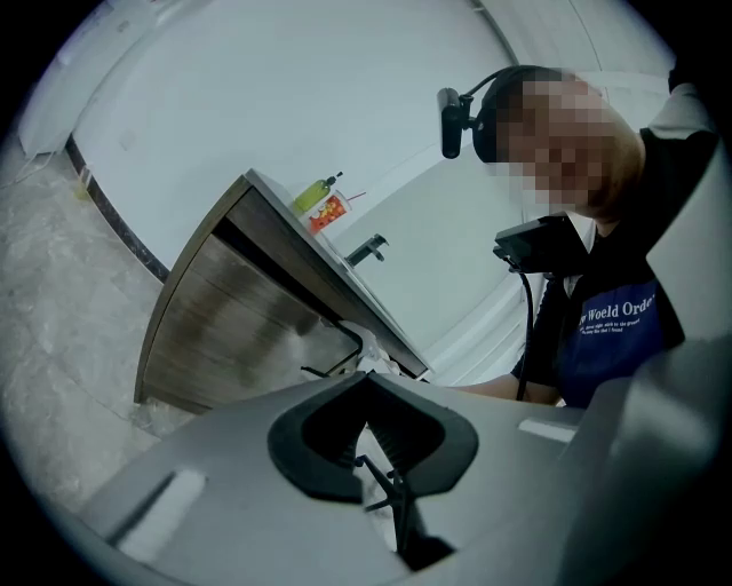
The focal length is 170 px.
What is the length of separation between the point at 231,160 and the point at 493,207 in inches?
70.15

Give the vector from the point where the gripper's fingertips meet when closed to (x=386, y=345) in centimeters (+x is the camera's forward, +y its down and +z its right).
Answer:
(30.2, 8.3, 4.3)

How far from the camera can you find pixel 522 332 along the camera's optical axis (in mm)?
2676

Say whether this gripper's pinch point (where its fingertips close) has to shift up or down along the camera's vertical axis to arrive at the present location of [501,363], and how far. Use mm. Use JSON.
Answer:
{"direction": "down", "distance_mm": 1516}

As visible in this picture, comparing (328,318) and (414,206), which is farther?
(414,206)

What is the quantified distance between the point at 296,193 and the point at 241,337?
605 millimetres

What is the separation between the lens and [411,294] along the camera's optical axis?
1302mm

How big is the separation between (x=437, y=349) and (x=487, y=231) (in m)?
1.274

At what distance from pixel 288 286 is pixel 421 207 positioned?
100.2 centimetres

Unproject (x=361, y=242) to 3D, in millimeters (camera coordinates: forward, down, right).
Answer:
(965, -274, -18)

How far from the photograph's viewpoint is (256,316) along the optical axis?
10.08 inches

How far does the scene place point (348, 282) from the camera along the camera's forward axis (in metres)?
0.276

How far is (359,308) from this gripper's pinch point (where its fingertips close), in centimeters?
21.4

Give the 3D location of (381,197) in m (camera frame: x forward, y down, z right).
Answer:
(0.754, -0.436, 0.077)

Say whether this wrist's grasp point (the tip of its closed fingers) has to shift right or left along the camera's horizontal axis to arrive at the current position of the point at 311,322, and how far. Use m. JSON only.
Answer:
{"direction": "left", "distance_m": 0.105}

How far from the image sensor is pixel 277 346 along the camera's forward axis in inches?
11.91

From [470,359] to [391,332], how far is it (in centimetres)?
263.3

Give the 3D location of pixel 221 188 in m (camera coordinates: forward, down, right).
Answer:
(0.511, -0.408, -0.576)

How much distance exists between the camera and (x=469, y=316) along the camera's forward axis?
1.743 m

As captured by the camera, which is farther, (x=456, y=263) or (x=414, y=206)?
(x=456, y=263)

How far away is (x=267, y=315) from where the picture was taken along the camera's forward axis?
0.263 m

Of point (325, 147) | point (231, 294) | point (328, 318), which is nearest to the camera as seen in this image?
point (231, 294)

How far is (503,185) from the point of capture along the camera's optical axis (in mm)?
1126

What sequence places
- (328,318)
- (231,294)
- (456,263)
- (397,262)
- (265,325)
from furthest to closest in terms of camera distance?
(456,263) > (397,262) > (328,318) > (265,325) > (231,294)

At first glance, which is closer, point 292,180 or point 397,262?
point 292,180

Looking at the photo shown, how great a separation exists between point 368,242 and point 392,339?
0.433 m

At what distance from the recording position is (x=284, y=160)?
55.6 centimetres
